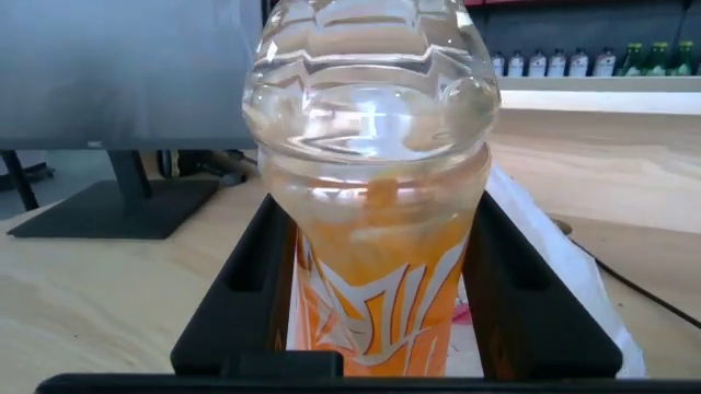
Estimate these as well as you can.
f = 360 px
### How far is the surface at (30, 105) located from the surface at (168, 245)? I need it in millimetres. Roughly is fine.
286 mm

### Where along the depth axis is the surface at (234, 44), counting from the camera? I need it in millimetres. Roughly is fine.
463 mm

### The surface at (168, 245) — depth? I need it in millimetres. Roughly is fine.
467 mm

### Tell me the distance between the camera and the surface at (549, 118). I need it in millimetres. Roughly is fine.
453 mm

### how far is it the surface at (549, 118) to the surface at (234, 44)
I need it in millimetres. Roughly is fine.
413 mm

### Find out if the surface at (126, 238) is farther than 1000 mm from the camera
no

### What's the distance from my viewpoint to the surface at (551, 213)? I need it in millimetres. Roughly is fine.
501 mm

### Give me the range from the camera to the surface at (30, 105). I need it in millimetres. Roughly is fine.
499 mm

